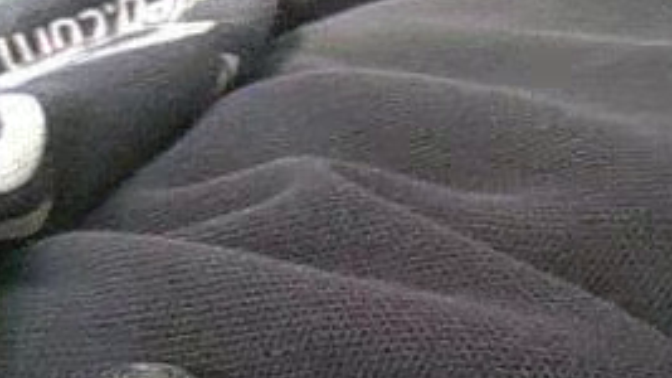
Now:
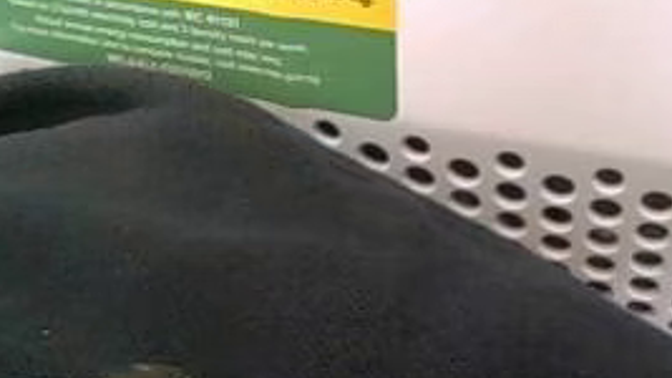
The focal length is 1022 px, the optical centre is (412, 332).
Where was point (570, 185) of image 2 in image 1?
out of view
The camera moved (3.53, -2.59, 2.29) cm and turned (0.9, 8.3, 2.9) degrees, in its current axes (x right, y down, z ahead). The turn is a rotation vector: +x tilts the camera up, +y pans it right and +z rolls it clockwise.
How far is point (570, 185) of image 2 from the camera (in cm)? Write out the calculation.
Same point in image 1: out of view, so can't triangulate
Depth ≈ 14.6 cm
